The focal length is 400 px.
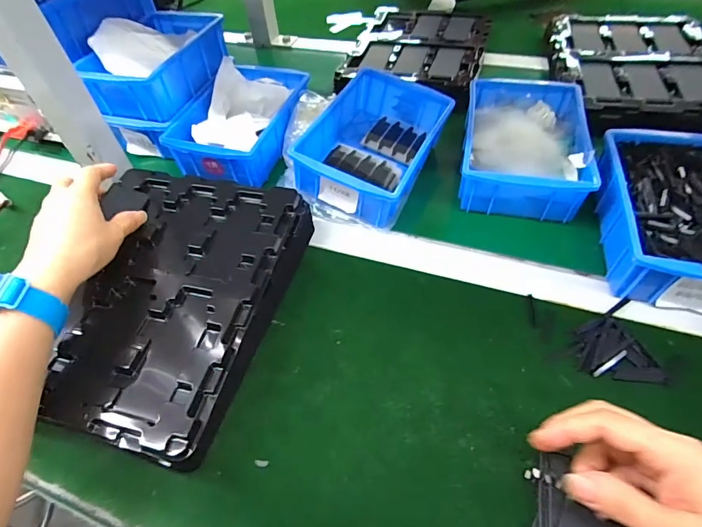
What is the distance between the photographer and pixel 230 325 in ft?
1.111

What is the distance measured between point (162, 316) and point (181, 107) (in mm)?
326

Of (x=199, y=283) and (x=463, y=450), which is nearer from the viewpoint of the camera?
(x=463, y=450)

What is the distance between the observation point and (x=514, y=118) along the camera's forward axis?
524 mm

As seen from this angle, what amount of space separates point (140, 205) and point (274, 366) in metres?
0.234

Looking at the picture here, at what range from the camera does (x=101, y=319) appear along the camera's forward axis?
0.378 meters

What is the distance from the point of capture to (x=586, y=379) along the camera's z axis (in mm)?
353

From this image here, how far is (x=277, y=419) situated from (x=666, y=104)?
61.1 cm

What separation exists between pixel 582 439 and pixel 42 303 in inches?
14.72

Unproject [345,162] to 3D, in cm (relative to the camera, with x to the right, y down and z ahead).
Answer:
(-0.7, -12.3, 48.8)

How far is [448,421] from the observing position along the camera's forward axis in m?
0.336

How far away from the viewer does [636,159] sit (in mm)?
440

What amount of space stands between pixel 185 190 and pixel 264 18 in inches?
18.62

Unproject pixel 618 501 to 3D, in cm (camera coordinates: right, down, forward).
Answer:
(14.9, 13.3, 23.5)

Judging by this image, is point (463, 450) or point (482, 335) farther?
point (482, 335)

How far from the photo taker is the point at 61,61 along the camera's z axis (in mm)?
404

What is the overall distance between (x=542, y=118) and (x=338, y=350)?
1.270 feet

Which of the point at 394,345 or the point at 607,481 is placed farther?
the point at 394,345

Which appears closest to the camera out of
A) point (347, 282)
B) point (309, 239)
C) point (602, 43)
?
point (347, 282)

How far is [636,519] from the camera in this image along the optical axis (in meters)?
0.228

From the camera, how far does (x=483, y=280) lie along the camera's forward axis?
1.391ft

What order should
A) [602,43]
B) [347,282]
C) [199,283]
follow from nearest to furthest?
[199,283], [347,282], [602,43]

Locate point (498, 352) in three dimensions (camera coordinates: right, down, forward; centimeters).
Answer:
(13.2, 8.0, 37.1)
